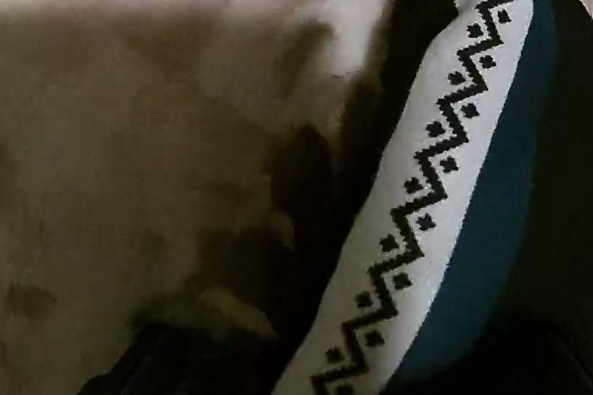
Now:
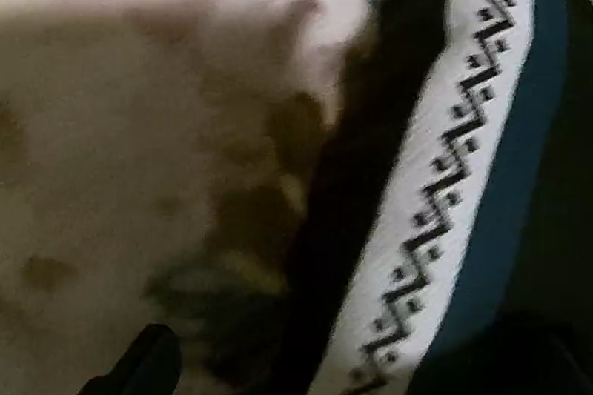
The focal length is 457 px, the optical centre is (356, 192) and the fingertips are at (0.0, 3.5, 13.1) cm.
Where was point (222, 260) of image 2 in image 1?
[206, 297]
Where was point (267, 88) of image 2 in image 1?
[267, 119]
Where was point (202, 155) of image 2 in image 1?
[192, 189]
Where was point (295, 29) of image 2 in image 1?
[302, 56]
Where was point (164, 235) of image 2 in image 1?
[147, 270]
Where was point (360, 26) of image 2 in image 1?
[370, 55]
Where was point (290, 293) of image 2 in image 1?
[276, 333]
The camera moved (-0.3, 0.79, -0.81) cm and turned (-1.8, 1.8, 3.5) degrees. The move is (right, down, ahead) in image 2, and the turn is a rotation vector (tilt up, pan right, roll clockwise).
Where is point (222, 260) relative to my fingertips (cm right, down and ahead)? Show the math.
Match in image 1: (206, 297)
Lens distortion: too large to triangulate
Depth ≈ 12.1 cm
Right of the camera ≈ -3.7 cm
Down from the camera ≈ 1.9 cm
From the fingertips = (right, down, depth) - fingertips = (-3.7, 1.9, 12.1) - (0.0, 3.5, 13.1) = (-3.7, -1.6, -1.0) cm
Between the fingers? maybe
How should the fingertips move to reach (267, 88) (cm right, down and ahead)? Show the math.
Match in image 1: (267, 119)
Lens distortion: too large to triangulate
Depth ≈ 12.8 cm
Right of the camera = (x - centre x) · depth / focal length = (267 - 356) · 12.8 / 457 = -2.5 cm
Down from the camera = (y - centre y) · depth / focal length = (88 - 192) · 12.8 / 457 = -2.9 cm
From the fingertips = (right, down, depth) - fingertips = (-2.5, -2.9, 12.8) - (0.0, 3.5, 13.1) = (-2.5, -6.4, -0.3) cm
Between the fingers? no
